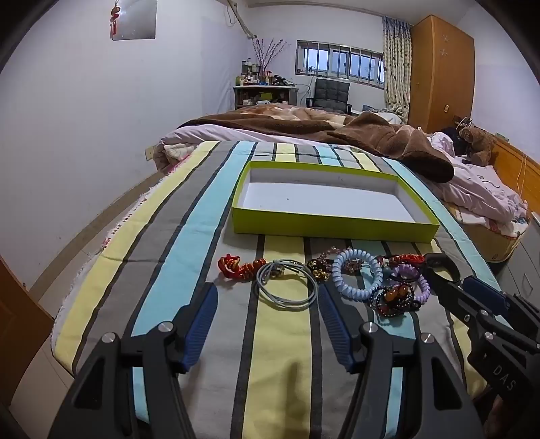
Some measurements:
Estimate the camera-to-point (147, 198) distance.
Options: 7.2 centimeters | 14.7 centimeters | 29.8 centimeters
29.8 centimeters
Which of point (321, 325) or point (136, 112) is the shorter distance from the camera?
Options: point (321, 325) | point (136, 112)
point (321, 325)
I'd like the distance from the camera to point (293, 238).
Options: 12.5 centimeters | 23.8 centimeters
23.8 centimeters
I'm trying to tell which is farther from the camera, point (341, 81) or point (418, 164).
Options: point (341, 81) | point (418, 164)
point (341, 81)
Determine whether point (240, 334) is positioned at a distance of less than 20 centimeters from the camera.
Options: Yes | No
Yes
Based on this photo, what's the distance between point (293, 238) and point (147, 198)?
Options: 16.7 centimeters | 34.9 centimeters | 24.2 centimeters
24.2 centimeters
